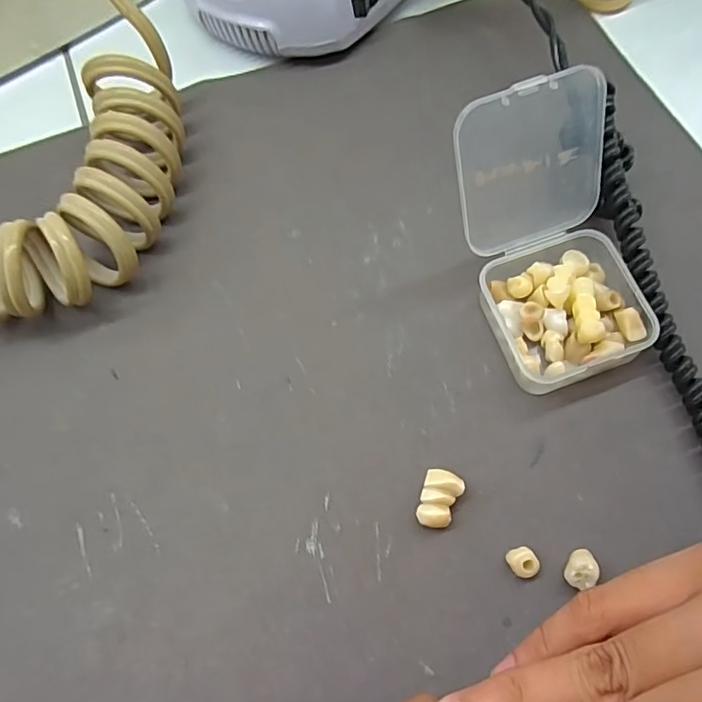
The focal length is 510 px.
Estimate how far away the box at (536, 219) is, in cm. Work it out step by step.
Edges: (519, 81), (583, 379)
Real size ≈ 11.4 cm
Apparent size = √((583 - 519)² + (379 - 81)²) = 305 px
Distance = focal length · real size / apparent size = 510 · 11.4 / 305 = 19.1 cm
